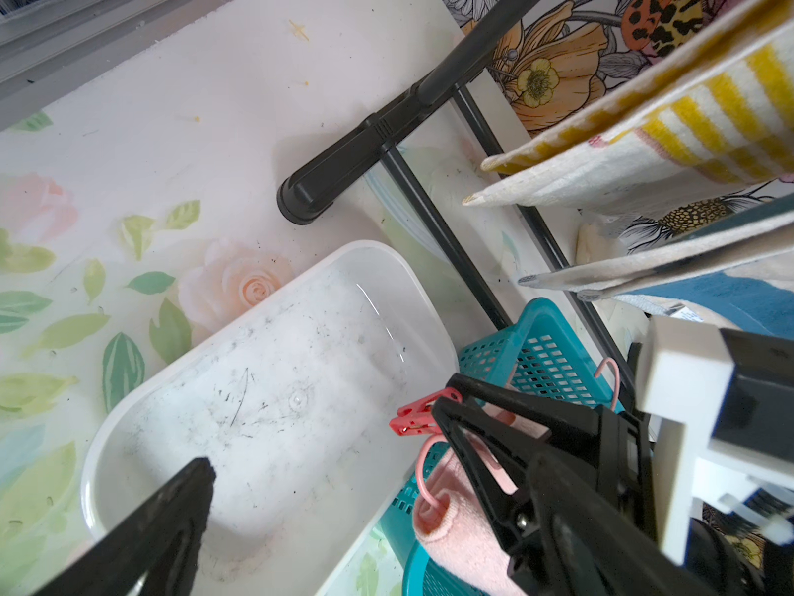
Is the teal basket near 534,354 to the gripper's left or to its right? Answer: right
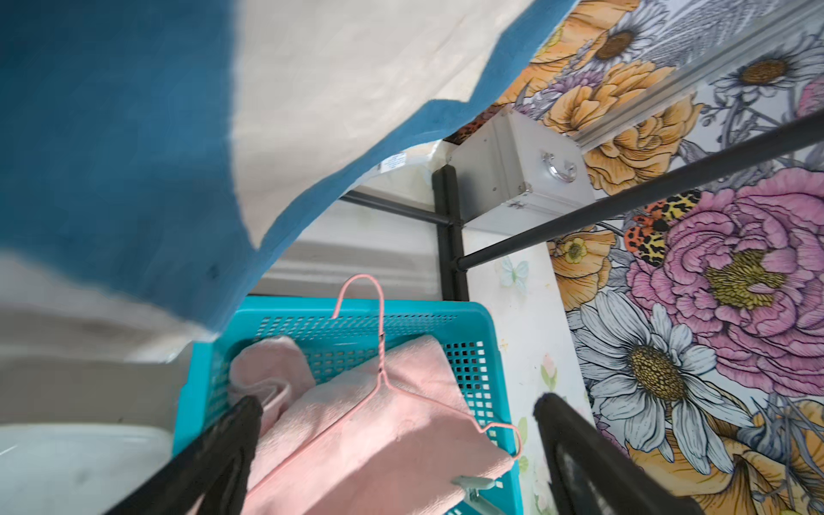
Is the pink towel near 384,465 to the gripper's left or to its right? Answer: left
